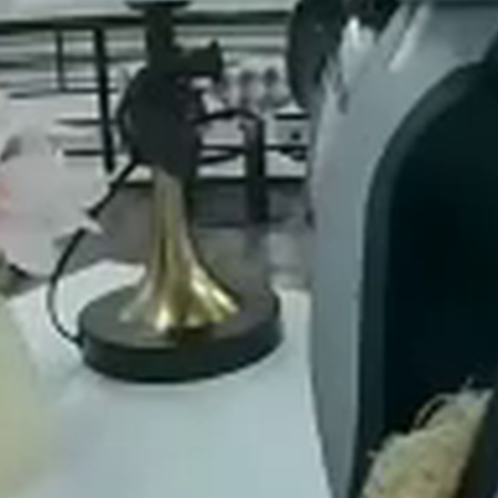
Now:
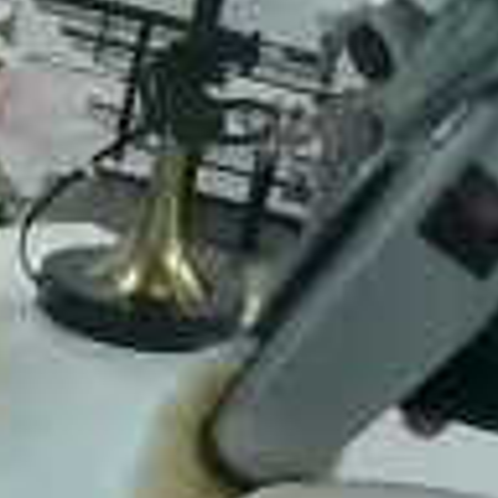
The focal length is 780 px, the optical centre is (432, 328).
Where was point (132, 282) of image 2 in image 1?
[166, 319]
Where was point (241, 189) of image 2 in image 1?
[237, 164]
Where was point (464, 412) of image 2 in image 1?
moved
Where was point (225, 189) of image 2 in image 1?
[222, 168]
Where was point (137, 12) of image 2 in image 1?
[87, 22]
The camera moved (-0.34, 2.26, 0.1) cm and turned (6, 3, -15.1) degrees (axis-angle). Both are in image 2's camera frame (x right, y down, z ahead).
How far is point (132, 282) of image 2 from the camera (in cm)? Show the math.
In image 1: (166, 319)
Lens distortion: too large to triangulate
Estimated depth ≈ 44.7 cm
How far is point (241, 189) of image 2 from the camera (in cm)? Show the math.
In image 1: (237, 164)
Lens distortion: too large to triangulate
Estimated depth ≈ 358.2 cm
